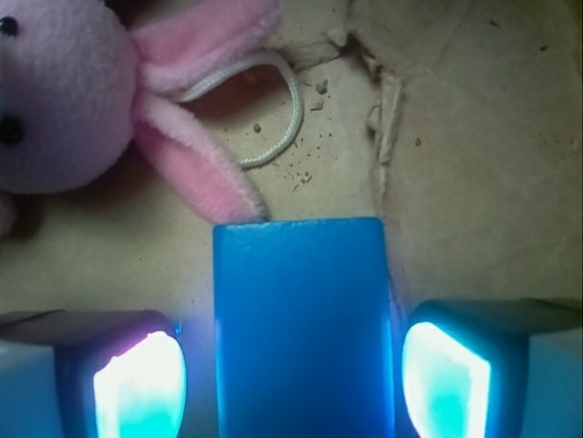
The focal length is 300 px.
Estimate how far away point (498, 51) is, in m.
0.064
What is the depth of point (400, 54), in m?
0.063
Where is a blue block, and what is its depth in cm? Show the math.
Pixel: (303, 333)
Edge pixels: (216, 333), (389, 327)
Size in pixels = sqrt((389 - 216)**2 + (333 - 327)**2) = 173 px
True size ~ 2.9 cm
Depth = focal length * true size / size in pixels = 300 * 2.9 / 173 = 5.0 cm
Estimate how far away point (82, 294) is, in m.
0.064
